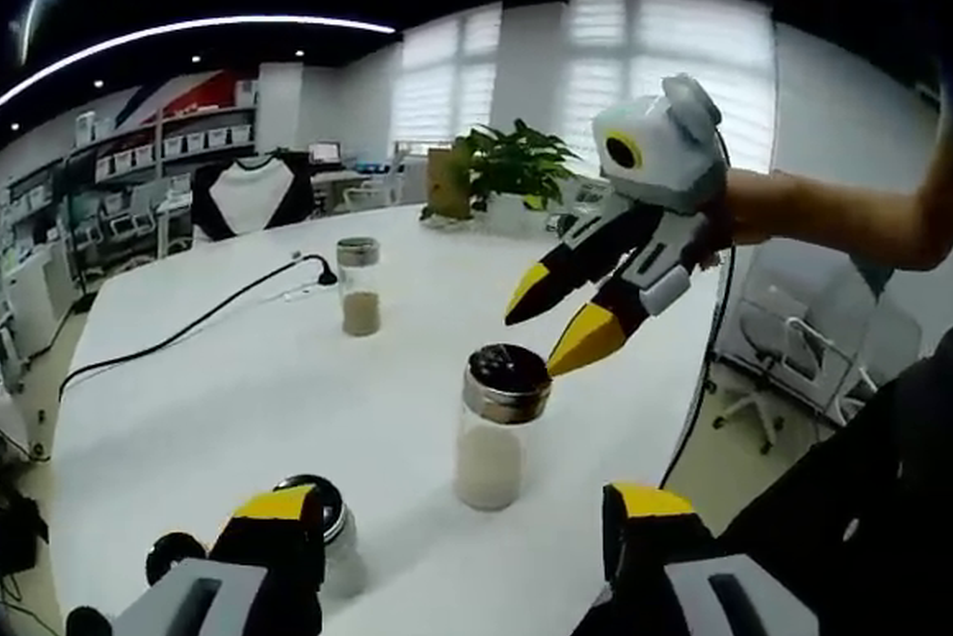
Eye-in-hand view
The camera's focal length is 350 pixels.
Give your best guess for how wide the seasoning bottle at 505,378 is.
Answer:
About 0.043 m, judging by the image.
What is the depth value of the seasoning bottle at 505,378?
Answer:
The camera is 0.194 m from the seasoning bottle at 505,378.
